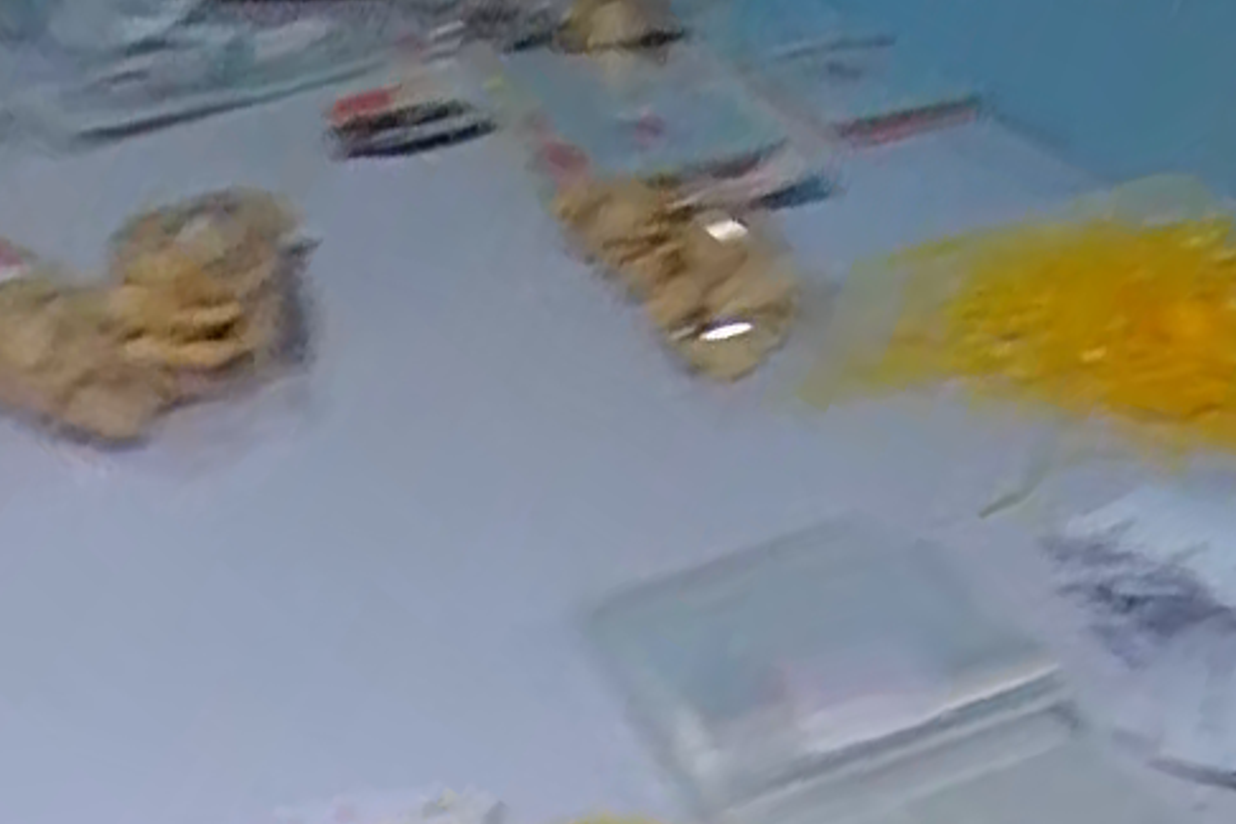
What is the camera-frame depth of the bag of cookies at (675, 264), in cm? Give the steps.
Opposite edges: (581, 175), (759, 366)
Actual size across the view: about 16.5 cm
Size in pixels = sqrt((759 - 581)^2 + (366 - 175)^2) = 261 px
Focal length: about 1470 px
Distance from the camera = focal length * actual size / size in pixels = 1470 * 16.5 / 261 = 92.9 cm
